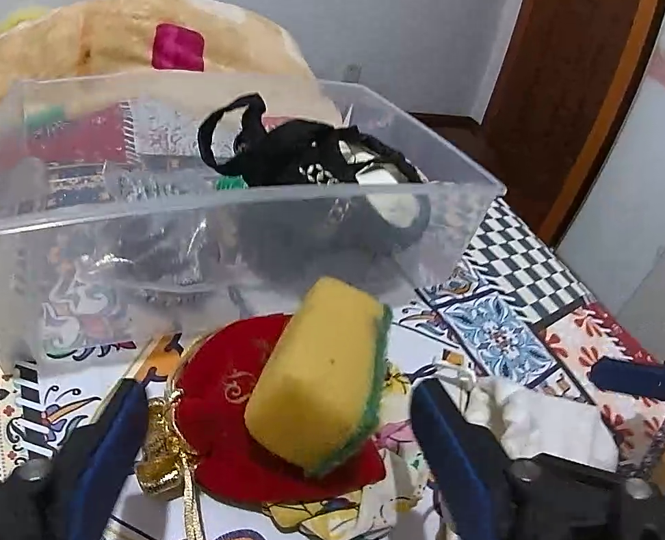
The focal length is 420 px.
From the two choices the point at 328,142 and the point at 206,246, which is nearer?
the point at 206,246

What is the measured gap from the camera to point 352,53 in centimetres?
158.9

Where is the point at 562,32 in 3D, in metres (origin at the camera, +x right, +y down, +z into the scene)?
(1.098, -1.083, 1.508)

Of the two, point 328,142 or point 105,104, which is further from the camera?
point 105,104

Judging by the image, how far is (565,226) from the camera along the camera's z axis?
3.948 ft

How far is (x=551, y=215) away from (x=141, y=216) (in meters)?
1.338

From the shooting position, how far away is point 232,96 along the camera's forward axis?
26.2cm

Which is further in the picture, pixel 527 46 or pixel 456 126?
pixel 456 126

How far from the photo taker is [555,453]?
151mm

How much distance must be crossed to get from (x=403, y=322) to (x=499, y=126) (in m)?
2.138

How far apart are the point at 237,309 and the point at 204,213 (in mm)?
62

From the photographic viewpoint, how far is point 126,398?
88 millimetres

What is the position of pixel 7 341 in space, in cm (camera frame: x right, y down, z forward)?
(-12.3, 2.8, 12.4)

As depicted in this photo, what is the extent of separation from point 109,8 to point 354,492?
0.701m

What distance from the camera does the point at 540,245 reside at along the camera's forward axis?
1.129 ft

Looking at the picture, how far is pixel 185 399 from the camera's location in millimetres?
129

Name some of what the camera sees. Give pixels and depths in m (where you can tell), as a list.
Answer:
- red velvet pouch (232, 415): 0.122 m
- clear plastic bin (211, 203)
- tan plush blanket (117, 38): 0.488 m

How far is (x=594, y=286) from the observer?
113.8 centimetres
